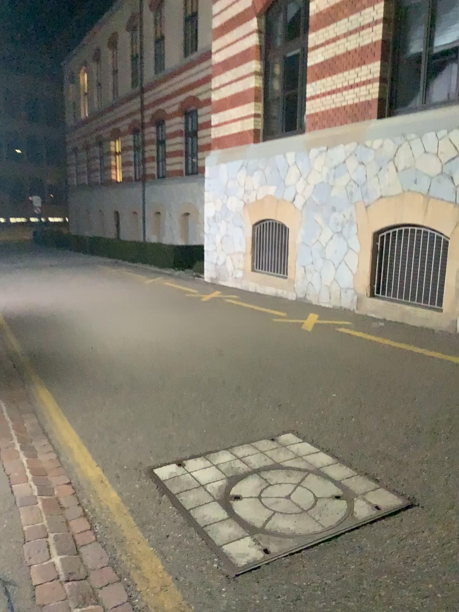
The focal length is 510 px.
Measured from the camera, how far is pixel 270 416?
12.8 ft

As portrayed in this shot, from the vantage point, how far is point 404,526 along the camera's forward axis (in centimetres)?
249

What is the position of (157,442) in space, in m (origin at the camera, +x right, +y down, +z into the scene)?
(-0.48, 0.98, 3.46)

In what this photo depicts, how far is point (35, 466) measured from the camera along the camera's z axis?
3.09 m

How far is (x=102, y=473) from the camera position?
9.96 ft

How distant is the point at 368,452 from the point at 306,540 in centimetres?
105

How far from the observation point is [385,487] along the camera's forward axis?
282 centimetres

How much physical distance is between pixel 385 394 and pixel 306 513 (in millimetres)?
1968

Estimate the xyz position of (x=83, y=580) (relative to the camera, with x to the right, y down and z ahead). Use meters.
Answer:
(-0.60, 1.17, 2.11)

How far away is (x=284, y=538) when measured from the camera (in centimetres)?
238

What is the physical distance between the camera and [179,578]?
215cm

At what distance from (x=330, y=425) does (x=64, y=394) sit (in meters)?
2.27

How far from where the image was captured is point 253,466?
3062mm

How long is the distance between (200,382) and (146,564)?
8.14 feet

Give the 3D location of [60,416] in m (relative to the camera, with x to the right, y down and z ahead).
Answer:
(-1.31, 0.91, 3.94)

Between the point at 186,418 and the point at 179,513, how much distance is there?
1300 mm

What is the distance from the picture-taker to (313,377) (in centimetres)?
476
